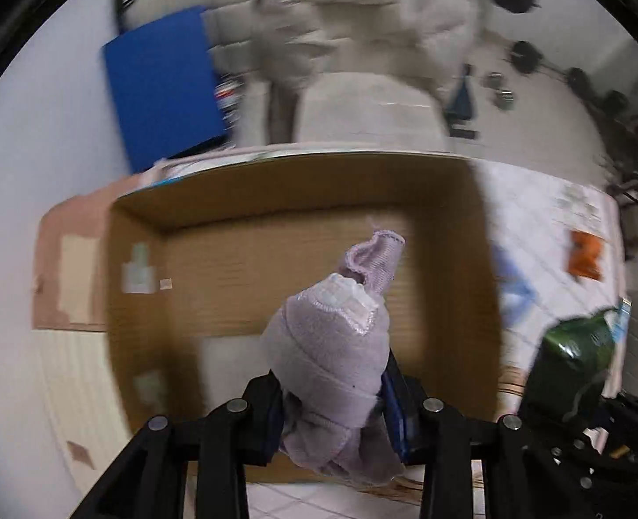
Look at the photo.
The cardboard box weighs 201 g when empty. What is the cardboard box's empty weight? The cardboard box weighs 201 g when empty.
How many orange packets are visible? one
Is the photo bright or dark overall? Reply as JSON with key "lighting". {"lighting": "bright"}
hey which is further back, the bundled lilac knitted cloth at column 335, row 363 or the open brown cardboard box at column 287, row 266 The open brown cardboard box.
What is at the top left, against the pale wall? a blue rectangular panel
